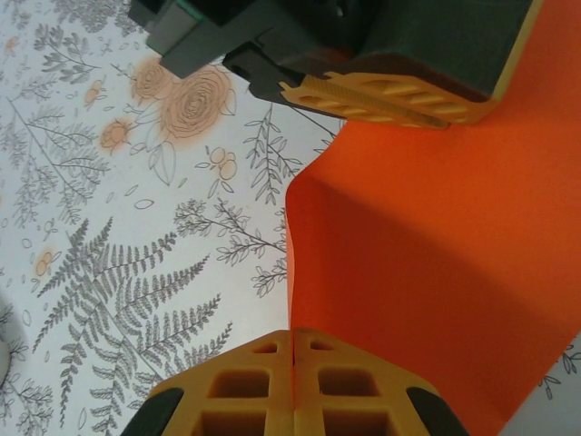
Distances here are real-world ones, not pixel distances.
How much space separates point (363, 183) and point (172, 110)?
117 millimetres

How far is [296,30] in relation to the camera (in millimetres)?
63

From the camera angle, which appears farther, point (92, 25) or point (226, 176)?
point (92, 25)

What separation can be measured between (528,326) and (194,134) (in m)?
0.156

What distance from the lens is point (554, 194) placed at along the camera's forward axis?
0.334 ft

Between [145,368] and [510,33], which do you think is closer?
[510,33]

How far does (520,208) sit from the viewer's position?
0.105 m

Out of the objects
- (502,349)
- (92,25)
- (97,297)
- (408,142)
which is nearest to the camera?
(502,349)

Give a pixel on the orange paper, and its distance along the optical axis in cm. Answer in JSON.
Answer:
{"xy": [436, 254], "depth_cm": 11.3}

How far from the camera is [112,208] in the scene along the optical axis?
18.8 cm

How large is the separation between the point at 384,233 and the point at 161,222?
106mm

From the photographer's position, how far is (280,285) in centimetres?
13.6

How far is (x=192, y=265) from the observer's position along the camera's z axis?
15.5 cm

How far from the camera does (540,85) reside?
109mm

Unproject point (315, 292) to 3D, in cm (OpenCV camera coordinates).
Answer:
(0.9, 2.7, 12.7)

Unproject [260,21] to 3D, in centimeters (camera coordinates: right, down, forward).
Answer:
(-0.5, -3.5, 6.4)

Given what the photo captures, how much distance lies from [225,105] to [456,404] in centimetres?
15.2

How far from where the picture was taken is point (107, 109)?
0.706 ft
